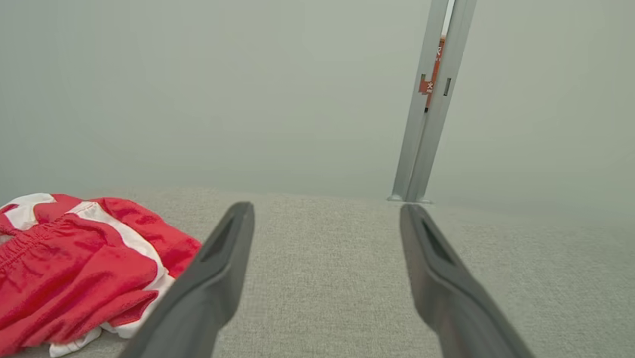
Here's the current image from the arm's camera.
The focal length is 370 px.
- the depth at the crumpled garment at (29, 284) in millimetres?
- The camera depth at the crumpled garment at (29, 284) is 252 mm.
- Of the surface at (465, 283) and the surface at (466, 124), which lies nearer to the camera?
- Measured from the camera, the closer of the surface at (465, 283) and the surface at (466, 124) is the surface at (465, 283).
- In this picture, how far from the camera is the surface at (26, 247) in millimetres?
- From the lens, the surface at (26, 247) is about 263 mm away.
- Camera distance of the surface at (404, 193) in millimetres?
- The surface at (404, 193) has a depth from the camera of 818 mm.
